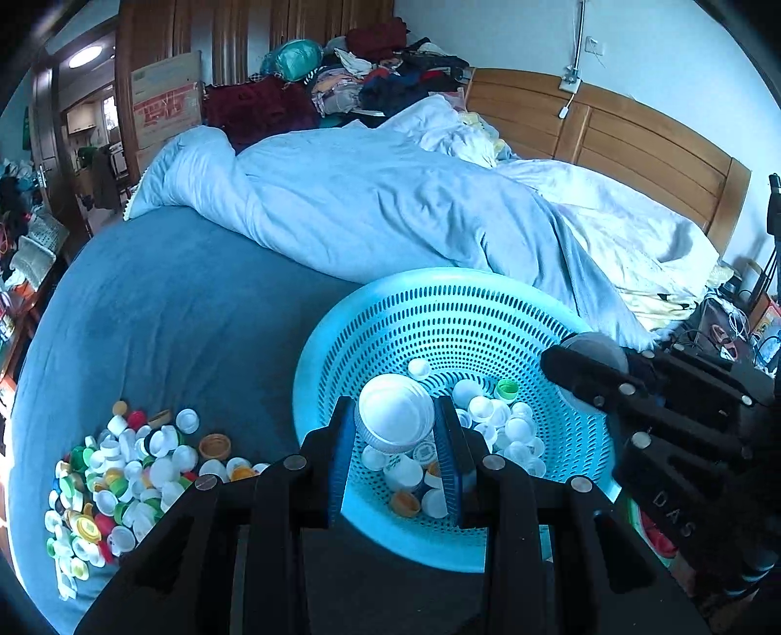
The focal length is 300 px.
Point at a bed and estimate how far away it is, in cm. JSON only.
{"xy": [186, 303], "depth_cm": 47.5}
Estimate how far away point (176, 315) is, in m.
0.451
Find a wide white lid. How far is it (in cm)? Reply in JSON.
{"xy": [397, 413], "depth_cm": 11.4}
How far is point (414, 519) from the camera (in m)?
0.252
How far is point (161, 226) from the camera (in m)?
0.717
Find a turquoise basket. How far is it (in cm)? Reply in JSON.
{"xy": [440, 312], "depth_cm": 40.7}
